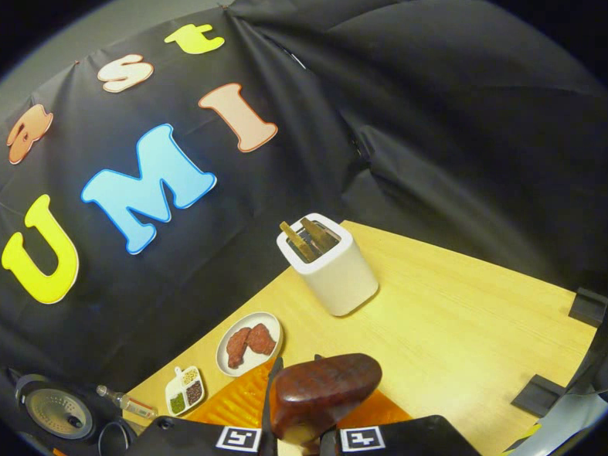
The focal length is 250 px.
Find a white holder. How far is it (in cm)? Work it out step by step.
Pixel: (337, 276)
Endpoints: (304, 280), (356, 243)
Size in the image = √((356 − 304)² + (280 − 243)²) = 64 px
Actual size ≈ 11.3 cm
Distance from the camera = focal length × actual size / size in the image = 250 × 11.3 / 64 = 44.1 cm
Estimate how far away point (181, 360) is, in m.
0.64
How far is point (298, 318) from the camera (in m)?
0.55
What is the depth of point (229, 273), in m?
0.77
